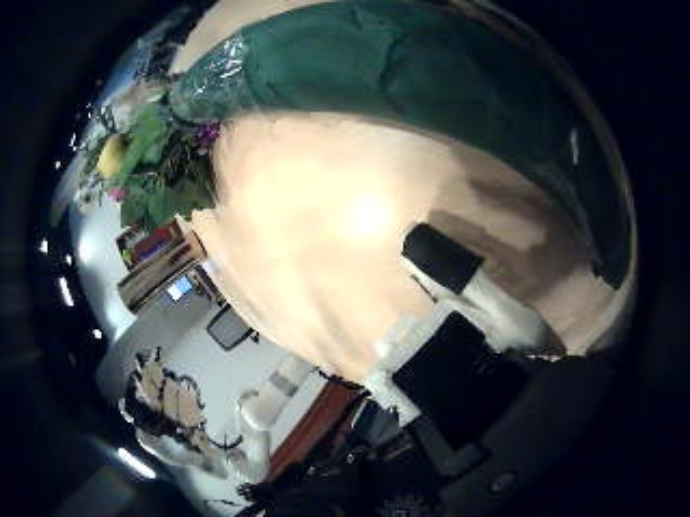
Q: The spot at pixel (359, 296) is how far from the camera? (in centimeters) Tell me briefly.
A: Its depth is about 12.2 cm.
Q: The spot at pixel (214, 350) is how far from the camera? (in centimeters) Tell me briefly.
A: Its depth is about 169.0 cm.
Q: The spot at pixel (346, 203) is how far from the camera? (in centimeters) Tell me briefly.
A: Its depth is about 8.6 cm.
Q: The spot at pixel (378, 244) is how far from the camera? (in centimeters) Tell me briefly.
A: Its depth is about 8.9 cm.
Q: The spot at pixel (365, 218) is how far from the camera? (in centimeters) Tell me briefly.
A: Its depth is about 8.5 cm.
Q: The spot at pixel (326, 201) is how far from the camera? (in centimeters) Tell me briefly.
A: Its depth is about 9.1 cm.
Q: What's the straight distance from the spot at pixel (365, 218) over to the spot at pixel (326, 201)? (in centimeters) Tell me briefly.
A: About 2.5 cm.
